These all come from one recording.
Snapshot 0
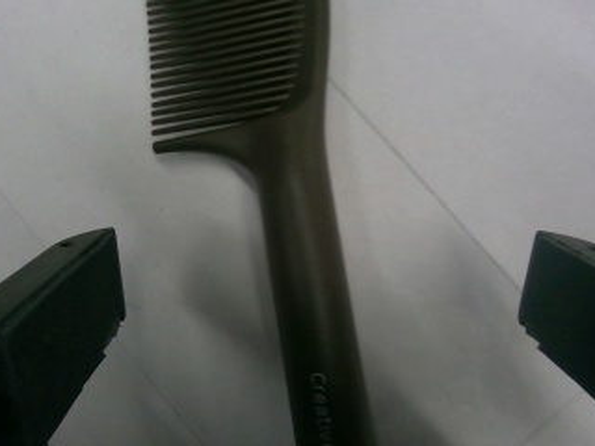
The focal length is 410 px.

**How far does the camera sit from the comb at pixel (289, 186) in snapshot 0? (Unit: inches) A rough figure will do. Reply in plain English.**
Approximately 4 inches.

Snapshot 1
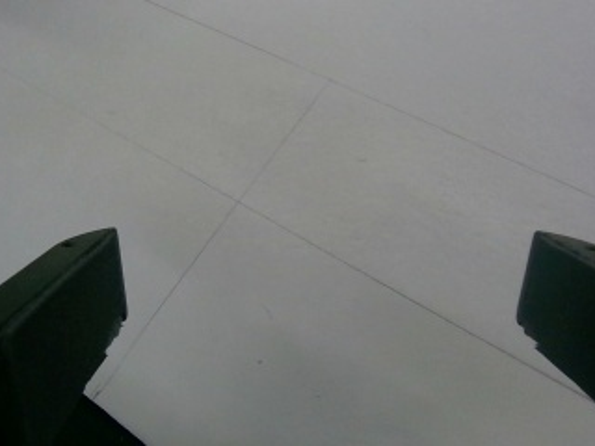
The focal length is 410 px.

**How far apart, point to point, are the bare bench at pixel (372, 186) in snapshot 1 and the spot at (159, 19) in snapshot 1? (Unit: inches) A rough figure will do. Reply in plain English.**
~7 inches

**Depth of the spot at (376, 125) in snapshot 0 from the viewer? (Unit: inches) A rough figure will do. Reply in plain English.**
Maybe 4 inches.

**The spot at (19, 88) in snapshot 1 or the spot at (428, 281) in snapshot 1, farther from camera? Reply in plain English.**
I think the spot at (19, 88) in snapshot 1.

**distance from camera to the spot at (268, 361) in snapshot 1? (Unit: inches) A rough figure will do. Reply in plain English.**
7 inches or so.

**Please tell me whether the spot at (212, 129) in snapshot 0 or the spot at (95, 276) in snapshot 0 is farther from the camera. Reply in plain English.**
The spot at (212, 129) in snapshot 0, by depth.

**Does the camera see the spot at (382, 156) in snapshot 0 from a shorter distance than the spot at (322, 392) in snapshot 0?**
no

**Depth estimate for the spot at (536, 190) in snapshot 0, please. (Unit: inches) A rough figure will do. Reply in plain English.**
The spot at (536, 190) in snapshot 0 sits about 4 inches away.

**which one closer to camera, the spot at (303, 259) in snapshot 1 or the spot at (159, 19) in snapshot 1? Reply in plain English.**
the spot at (303, 259) in snapshot 1

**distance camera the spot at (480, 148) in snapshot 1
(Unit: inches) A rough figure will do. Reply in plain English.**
Maybe 9 inches.

